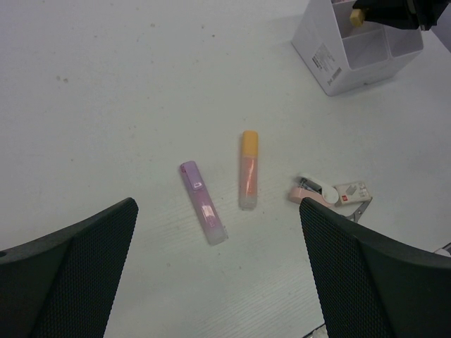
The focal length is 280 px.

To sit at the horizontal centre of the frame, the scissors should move left.
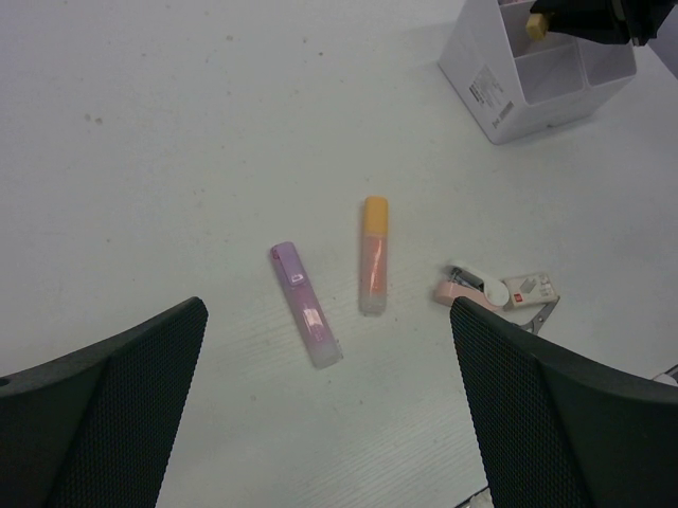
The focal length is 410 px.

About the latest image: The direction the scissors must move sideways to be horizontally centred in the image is left.
